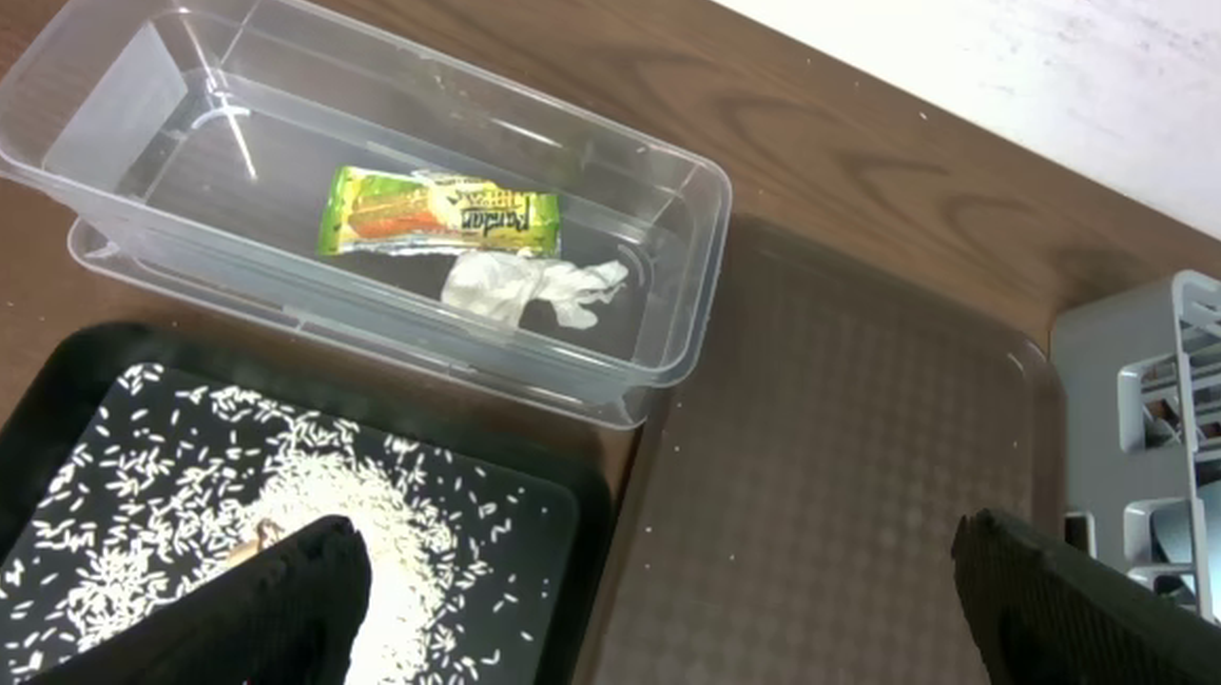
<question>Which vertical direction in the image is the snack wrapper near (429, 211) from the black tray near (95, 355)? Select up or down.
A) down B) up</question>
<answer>B</answer>
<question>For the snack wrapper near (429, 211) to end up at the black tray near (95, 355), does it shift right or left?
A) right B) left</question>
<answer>B</answer>
